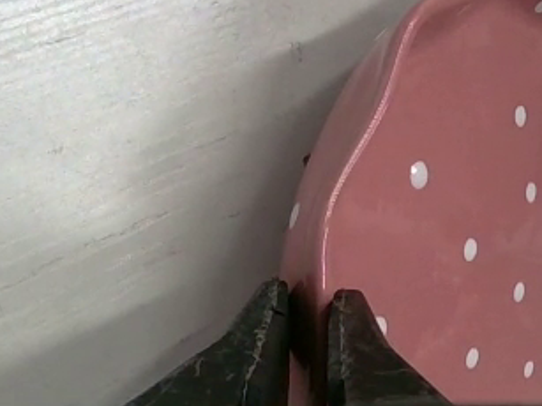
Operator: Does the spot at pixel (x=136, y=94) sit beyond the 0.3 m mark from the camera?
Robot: No
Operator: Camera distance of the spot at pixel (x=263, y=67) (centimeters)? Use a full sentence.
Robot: Looking through the camera, the spot at pixel (x=263, y=67) is about 17.6 cm away.
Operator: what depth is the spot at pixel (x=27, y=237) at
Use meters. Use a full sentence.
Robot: From the viewpoint of this photo, the spot at pixel (x=27, y=237) is 0.148 m away.
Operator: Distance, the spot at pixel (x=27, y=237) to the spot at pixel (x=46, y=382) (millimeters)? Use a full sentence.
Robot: As the crow flies, the spot at pixel (x=27, y=237) to the spot at pixel (x=46, y=382) is 31 mm.
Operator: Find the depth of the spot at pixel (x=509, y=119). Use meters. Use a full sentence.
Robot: In this image, the depth of the spot at pixel (x=509, y=119) is roughly 0.200 m.
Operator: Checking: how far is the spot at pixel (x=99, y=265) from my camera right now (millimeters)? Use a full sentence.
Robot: From the lens, the spot at pixel (x=99, y=265) is about 156 mm away.
